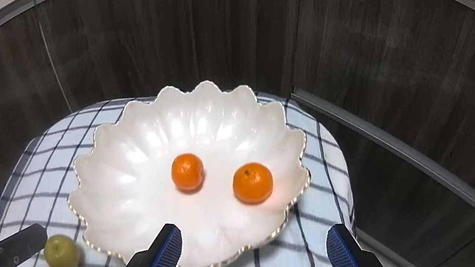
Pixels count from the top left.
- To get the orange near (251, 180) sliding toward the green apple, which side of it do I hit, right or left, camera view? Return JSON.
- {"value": "right"}
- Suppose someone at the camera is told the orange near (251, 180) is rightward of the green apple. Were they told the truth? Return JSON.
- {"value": "yes"}
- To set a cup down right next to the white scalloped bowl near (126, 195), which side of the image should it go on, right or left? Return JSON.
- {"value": "left"}
